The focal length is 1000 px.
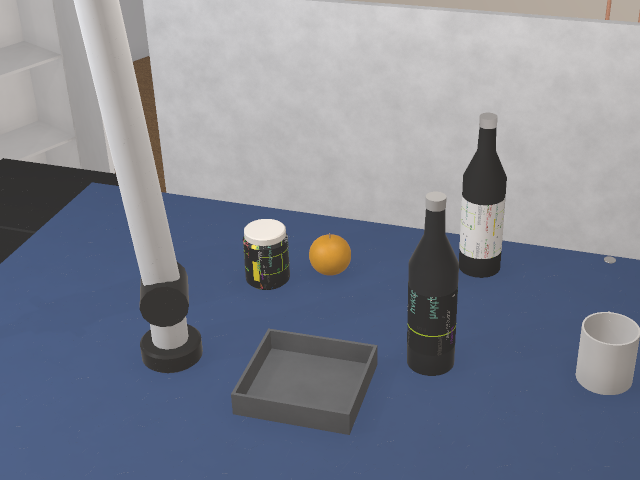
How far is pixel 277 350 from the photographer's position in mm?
1641

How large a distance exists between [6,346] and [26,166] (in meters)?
1.273

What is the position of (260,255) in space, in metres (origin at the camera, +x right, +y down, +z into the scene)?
(-0.104, 0.027, 1.756)

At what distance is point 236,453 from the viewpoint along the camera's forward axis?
1440mm

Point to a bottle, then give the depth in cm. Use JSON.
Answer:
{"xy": [483, 206], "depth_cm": 173.8}

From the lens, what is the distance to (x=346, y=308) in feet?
5.719

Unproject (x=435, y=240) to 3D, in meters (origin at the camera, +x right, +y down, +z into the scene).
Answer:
(0.170, 0.001, 1.474)

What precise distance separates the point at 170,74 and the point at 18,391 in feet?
3.386

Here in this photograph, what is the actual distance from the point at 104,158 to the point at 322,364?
1.594 m

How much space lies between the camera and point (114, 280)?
1.842 m

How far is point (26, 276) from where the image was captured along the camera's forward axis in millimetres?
1863

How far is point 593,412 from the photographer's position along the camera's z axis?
149.3 centimetres

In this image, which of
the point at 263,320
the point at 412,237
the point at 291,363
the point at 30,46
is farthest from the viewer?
the point at 30,46

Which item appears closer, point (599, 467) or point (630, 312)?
point (599, 467)

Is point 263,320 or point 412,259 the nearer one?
point 412,259

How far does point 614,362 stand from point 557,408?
109 mm

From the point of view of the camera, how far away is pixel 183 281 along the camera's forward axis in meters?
1.568

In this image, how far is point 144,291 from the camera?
5.044 ft
